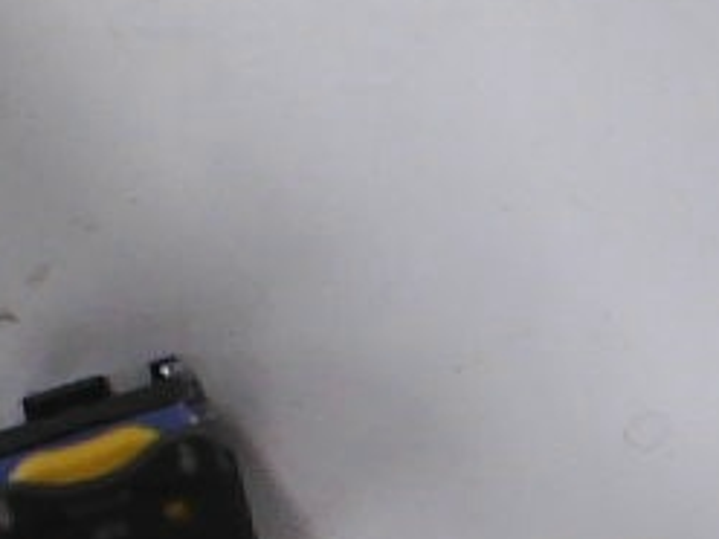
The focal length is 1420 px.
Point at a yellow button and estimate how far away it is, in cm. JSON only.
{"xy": [79, 462], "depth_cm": 13.8}
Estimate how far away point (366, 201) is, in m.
0.17
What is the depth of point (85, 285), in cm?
17.0
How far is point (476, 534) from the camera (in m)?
0.19
